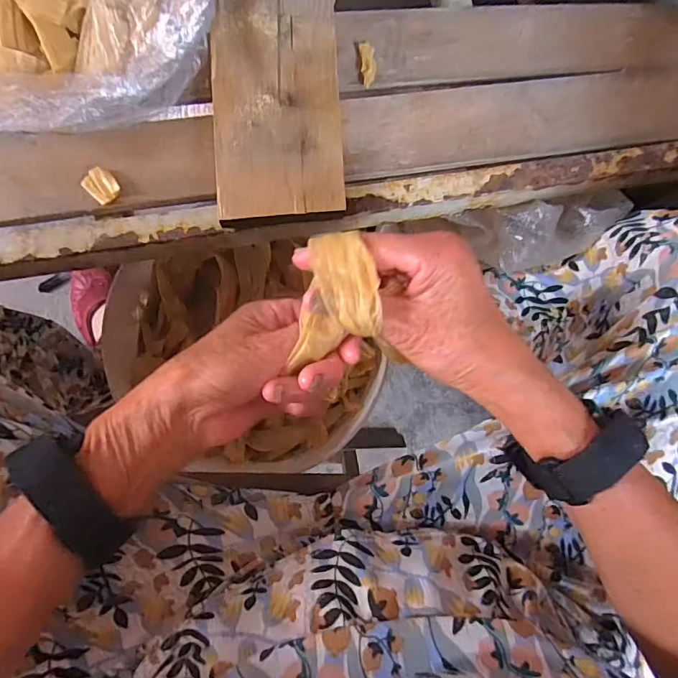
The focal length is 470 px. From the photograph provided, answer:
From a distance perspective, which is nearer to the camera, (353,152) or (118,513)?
(118,513)

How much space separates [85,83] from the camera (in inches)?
11.67

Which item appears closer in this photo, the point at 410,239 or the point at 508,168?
the point at 410,239

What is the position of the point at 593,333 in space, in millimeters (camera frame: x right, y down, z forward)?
(183, -4, 339)

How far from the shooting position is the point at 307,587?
0.249 metres

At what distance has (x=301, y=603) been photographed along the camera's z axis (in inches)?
9.53

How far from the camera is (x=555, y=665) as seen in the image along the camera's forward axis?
216 millimetres

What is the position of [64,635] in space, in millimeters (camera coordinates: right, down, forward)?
(-152, 164, 261)

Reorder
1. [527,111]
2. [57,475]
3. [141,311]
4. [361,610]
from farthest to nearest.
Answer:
[141,311], [527,111], [361,610], [57,475]

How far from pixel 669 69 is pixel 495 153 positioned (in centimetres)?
17.6

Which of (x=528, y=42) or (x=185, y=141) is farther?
(x=528, y=42)

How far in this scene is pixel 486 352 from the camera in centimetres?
23.1

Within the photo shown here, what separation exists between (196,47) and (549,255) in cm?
31.0

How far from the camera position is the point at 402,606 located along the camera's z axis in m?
0.240

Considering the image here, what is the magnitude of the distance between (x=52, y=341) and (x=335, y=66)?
1.101ft

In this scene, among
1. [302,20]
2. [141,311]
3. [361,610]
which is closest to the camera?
[361,610]

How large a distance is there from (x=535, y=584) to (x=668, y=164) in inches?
13.12

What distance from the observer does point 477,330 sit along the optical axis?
23.2cm

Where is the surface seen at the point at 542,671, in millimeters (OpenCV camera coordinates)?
(93, 151, 214)

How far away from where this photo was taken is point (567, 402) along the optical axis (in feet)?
0.784

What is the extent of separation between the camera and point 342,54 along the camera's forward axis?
350mm

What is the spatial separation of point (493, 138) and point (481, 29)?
0.302ft

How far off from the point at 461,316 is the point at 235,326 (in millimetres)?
120
